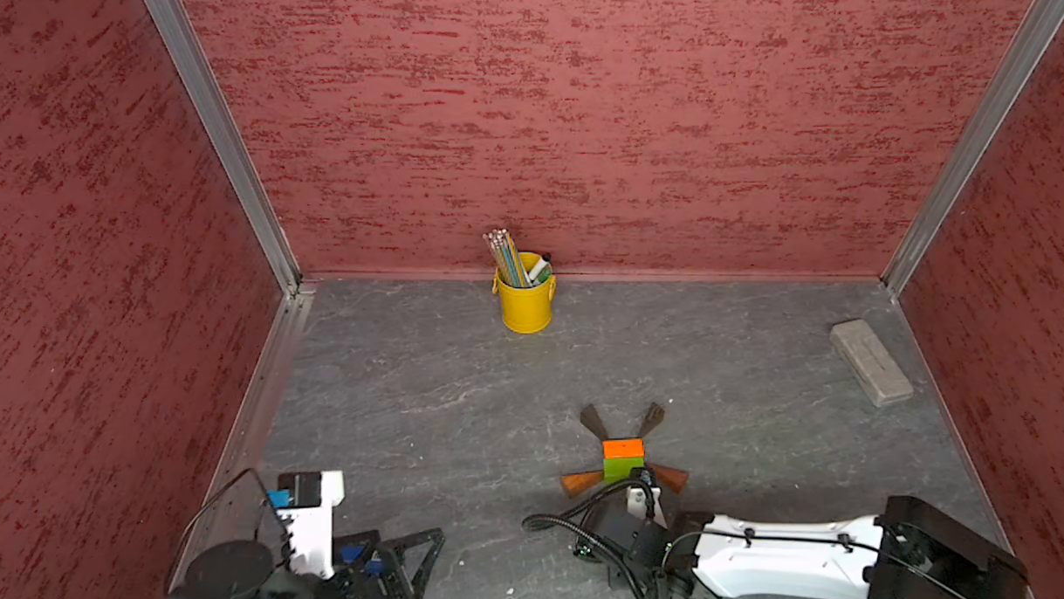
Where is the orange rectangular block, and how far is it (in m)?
(613, 448), 0.970 m
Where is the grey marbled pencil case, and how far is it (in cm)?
(863, 353), 108.6 cm
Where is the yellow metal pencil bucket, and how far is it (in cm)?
(526, 310), 111.9 cm
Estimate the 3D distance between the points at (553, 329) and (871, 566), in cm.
74.9
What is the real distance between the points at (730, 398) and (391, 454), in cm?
56.2
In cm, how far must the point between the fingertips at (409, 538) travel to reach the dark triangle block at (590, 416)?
43.1
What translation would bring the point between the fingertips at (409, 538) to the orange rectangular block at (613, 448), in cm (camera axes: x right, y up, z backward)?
23.0, 3.3, -33.2
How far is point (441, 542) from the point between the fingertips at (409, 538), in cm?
5.0
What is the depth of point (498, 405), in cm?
105.2
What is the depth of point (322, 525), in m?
0.549
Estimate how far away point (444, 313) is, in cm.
118.7
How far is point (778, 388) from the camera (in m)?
1.081
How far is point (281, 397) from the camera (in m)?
1.061
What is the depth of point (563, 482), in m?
0.944
